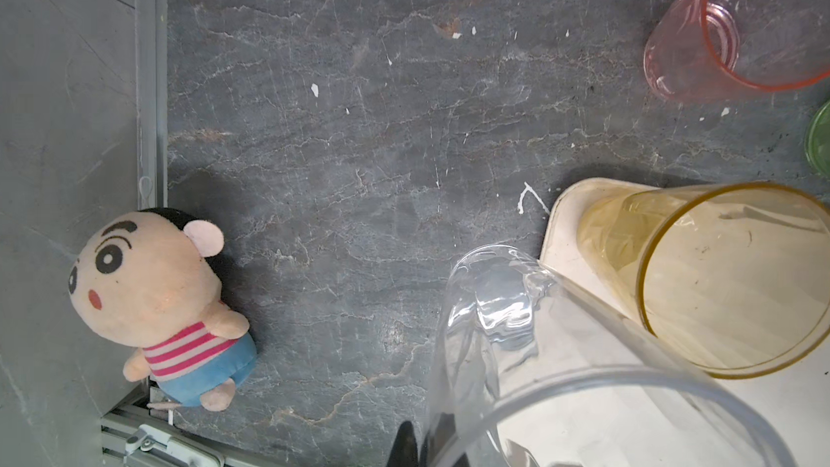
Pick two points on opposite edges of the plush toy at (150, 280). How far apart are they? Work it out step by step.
Physical span ≈ 16.4 cm
Opposite edges: (130, 212), (187, 406)
Apparent span = sqrt((187 - 130)^2 + (406 - 212)^2) = 202 px
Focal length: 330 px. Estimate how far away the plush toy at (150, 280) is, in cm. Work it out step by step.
Distance from the camera = focal length * physical span / apparent span = 330 * 16.4 / 202 = 26.8 cm
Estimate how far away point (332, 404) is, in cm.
35.5
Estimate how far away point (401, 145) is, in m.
0.29
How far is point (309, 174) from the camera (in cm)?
30.9
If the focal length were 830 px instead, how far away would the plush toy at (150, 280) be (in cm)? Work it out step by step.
Distance from the camera = focal length * physical span / apparent span = 830 * 16.4 / 202 = 67.4 cm
